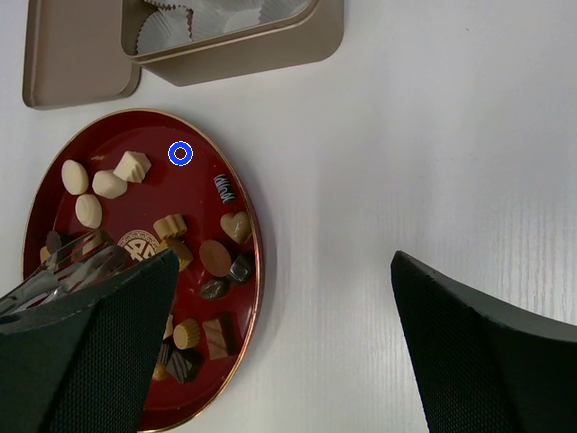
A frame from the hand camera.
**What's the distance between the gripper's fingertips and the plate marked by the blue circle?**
Something like 9.0 inches.

